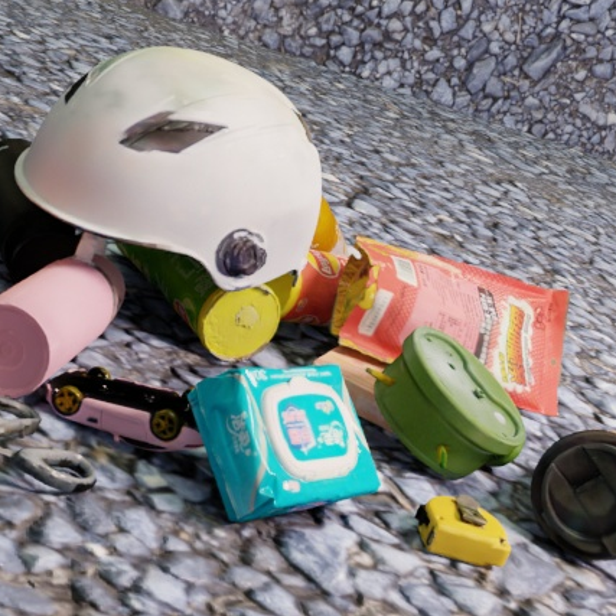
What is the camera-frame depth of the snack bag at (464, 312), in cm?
113.5
